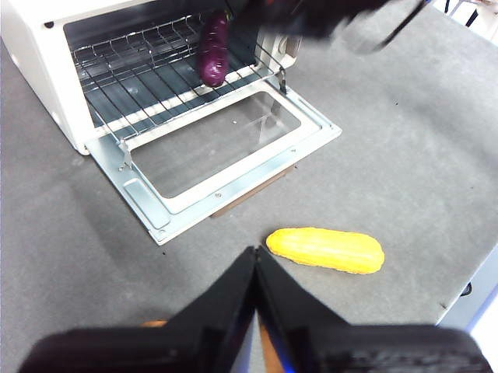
**Question:** How far laterally do the gripper fingers have to travel to be aligned with the eggplant at (214, 50)? Give it in m. Leave out the unit. Positive means right.
**Answer:** -0.056

**Question:** Measured only along the gripper's pointing direction, how far away from the fingertips is the eggplant at (214, 50)? Give it in m. Leave out the unit.
**Answer:** 0.413

